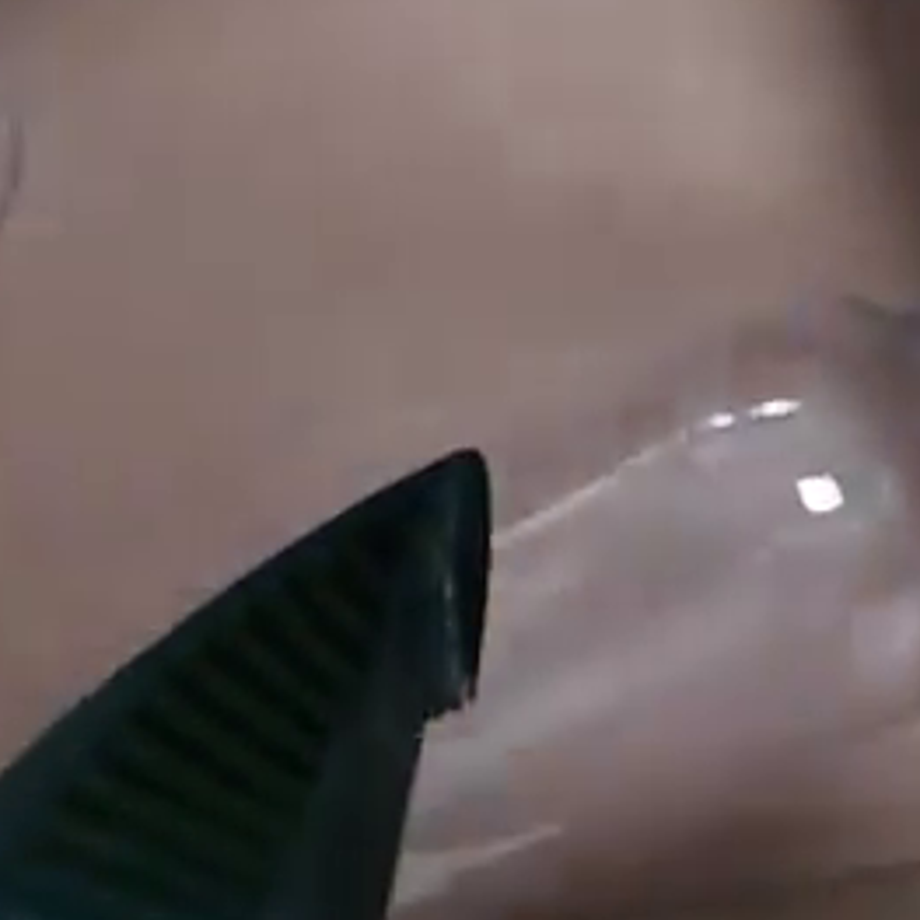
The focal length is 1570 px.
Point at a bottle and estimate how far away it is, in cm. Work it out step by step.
Pixel: (760, 557)
Endpoints: (639, 389), (819, 746)
Size in the image = sqrt((819 - 639)^2 + (746 - 389)^2) = 400 px
Real size ≈ 4.6 cm
Depth = focal length * real size / size in the image = 1570 * 4.6 / 400 = 18.1 cm
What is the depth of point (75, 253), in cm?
17.4
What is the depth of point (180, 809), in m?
0.096
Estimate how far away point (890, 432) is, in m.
0.165
